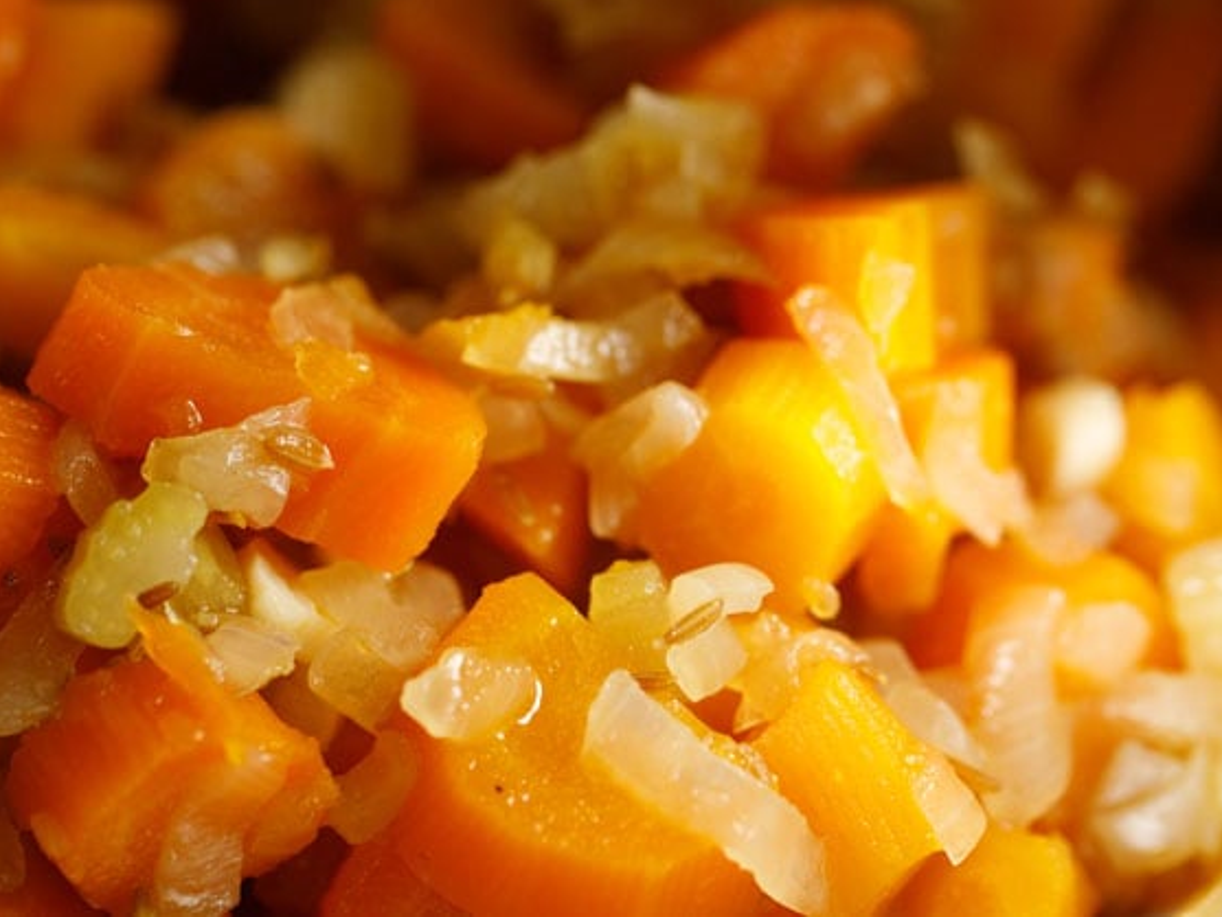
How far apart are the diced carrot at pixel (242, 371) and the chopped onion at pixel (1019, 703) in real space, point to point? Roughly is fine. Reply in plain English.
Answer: Somewhere around 0.04 meters.
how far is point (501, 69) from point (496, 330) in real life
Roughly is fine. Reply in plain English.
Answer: About 0.04 meters.
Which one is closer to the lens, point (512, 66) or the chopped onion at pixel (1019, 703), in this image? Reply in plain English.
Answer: Pretty sure it's the chopped onion at pixel (1019, 703).
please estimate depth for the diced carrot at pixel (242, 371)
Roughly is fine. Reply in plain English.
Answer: Roughly 0.14 meters from the viewpoint.
